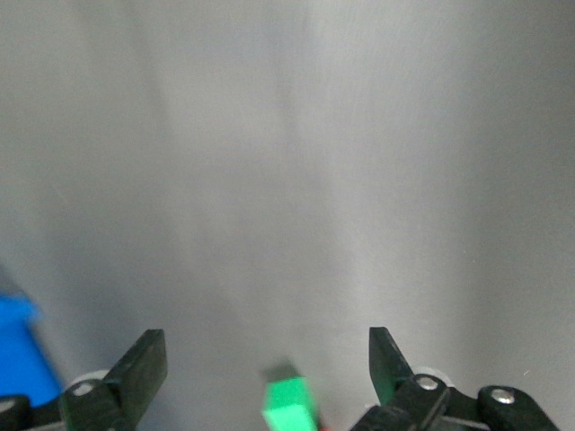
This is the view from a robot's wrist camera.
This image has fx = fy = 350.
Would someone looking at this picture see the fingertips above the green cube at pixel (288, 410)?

yes

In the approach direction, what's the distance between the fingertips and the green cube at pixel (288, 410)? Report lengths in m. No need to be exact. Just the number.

0.13

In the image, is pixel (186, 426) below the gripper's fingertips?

yes

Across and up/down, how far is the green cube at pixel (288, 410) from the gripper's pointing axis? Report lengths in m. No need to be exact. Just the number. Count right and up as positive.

(0.01, -0.12)

